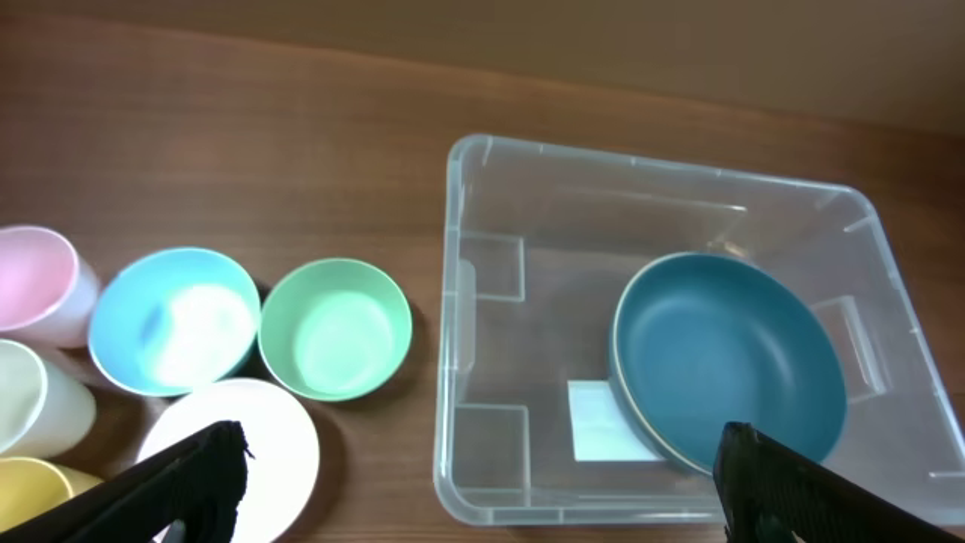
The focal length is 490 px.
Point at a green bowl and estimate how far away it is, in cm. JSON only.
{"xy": [335, 328], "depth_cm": 43.5}
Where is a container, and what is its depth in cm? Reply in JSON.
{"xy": [451, 302], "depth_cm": 32.7}
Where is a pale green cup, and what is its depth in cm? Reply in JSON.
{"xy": [23, 400], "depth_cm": 35.3}
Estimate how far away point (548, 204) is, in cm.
44.6
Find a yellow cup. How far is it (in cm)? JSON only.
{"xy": [30, 498], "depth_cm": 30.8}
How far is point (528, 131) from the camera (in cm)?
57.0
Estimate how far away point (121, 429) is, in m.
0.375
